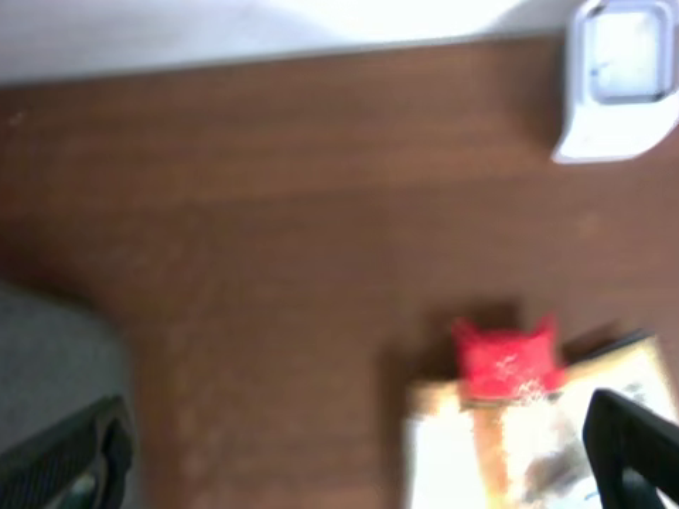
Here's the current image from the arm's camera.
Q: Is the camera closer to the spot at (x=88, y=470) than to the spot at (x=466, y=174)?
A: yes
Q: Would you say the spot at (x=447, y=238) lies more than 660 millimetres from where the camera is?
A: no
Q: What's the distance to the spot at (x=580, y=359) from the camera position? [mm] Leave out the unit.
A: 400
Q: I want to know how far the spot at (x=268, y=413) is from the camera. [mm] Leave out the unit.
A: 424
